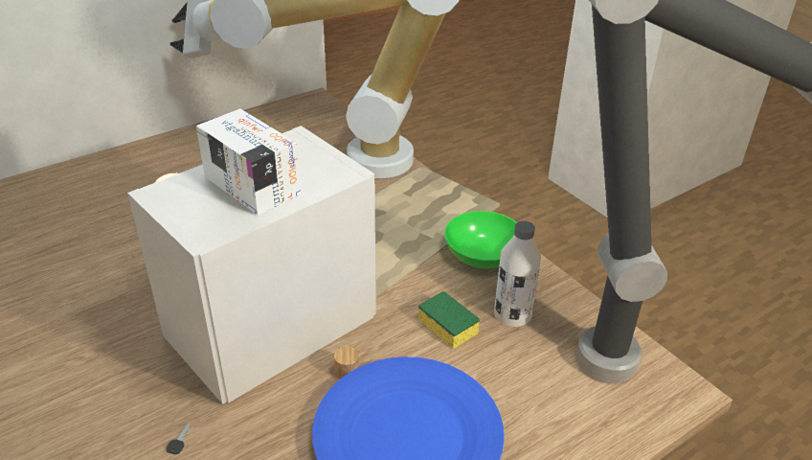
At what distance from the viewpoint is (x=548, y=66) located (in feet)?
13.231

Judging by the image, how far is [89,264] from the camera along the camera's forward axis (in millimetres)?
1314

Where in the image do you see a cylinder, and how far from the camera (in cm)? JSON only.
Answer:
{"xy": [346, 360], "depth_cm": 109.9}

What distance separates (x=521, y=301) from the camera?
1178 millimetres

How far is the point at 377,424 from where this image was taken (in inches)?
41.26

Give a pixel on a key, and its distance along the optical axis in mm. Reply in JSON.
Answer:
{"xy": [177, 443], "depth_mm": 1018}

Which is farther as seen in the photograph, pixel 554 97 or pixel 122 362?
pixel 554 97

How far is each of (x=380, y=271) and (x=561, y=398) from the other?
384 mm

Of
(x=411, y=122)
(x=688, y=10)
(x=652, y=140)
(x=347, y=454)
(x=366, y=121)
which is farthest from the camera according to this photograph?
(x=411, y=122)

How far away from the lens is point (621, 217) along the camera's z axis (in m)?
0.957

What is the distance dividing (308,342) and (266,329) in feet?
0.320

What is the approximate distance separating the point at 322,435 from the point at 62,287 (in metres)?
0.556

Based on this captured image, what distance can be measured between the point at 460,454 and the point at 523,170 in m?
2.312

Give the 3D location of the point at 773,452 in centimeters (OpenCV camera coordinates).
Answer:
(101.3, 61.4, 208.4)

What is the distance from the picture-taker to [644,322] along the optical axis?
2.486 m

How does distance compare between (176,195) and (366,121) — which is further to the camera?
(366,121)

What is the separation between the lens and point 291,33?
1.739 metres

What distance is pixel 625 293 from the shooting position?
1.017m

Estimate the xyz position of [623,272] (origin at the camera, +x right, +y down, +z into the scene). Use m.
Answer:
(0.286, 0.056, 0.993)
